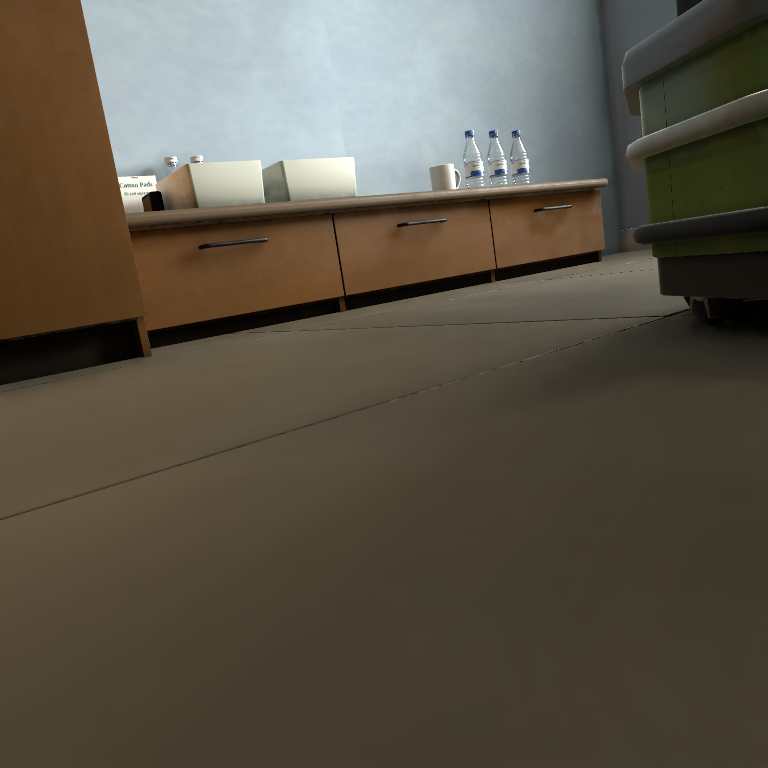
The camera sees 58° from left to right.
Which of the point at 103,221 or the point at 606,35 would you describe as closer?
the point at 103,221

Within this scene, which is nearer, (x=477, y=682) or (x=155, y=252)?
(x=477, y=682)

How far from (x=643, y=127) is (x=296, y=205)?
1.146 metres

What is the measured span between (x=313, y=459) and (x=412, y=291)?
163.9cm

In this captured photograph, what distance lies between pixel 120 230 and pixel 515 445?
1102 mm

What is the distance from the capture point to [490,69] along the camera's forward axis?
8.482ft

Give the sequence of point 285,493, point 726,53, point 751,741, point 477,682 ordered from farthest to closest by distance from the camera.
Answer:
point 726,53, point 285,493, point 477,682, point 751,741

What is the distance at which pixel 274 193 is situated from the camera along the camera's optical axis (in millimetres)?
1734

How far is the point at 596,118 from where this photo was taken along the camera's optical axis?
2.998 m

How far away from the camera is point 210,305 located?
157.6cm

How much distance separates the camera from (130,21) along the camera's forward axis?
1774 millimetres

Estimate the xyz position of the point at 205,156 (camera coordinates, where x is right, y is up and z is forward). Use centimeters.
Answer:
(-49.8, 63.5, 191.3)

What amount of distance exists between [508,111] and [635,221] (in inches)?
33.33

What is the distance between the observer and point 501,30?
261.3 cm

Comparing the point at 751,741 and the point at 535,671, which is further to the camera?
the point at 535,671

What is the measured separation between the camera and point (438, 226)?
1996mm

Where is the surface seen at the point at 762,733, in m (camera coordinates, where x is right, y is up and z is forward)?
(0.075, -0.069, 0.136)

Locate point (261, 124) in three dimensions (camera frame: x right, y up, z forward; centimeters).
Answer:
(-36.0, 76.3, 201.4)

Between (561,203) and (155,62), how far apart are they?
133.9 centimetres

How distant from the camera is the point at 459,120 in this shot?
249.8 centimetres

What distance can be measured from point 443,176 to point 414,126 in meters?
0.332

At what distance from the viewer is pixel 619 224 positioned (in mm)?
3135

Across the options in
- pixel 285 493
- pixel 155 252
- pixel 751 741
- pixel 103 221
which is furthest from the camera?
pixel 155 252
